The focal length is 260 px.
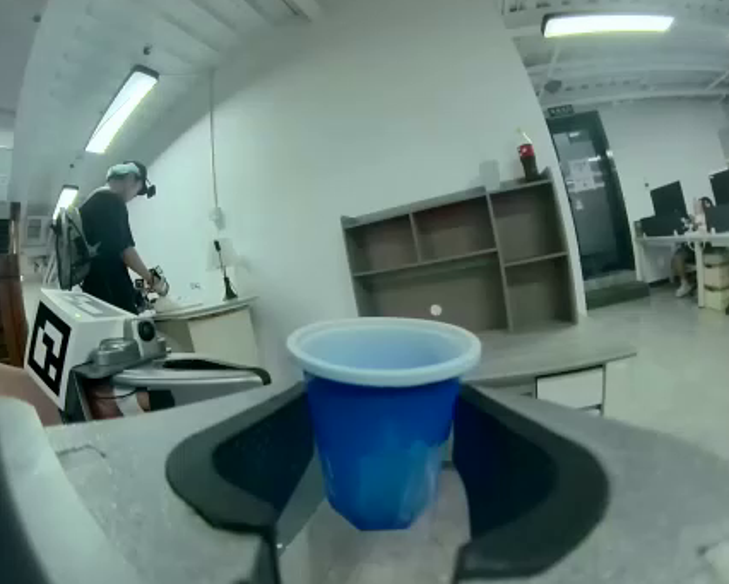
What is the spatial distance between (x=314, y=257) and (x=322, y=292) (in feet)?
0.61

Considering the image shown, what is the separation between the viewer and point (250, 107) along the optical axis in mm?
1361

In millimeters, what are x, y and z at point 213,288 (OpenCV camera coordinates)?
(-1070, -2, 1704)

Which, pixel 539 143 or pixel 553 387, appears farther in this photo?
pixel 539 143

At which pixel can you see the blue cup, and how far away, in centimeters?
(384, 425), 7.6 centimeters

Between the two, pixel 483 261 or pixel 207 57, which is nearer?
pixel 483 261

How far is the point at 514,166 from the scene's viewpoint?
88.6 cm

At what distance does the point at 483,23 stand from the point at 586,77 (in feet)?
8.97

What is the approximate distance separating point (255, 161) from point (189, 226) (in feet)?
2.68

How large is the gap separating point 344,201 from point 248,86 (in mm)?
1168

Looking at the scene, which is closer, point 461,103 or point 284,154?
point 461,103

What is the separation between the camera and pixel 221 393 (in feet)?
0.51

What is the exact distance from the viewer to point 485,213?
0.97 meters

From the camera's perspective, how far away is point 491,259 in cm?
99.5

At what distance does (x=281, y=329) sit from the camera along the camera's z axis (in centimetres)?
150.5

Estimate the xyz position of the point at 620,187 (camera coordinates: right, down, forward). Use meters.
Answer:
(3.434, -1.291, 2.320)

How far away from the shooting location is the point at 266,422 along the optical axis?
2.92 inches

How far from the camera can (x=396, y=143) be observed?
41.74 inches
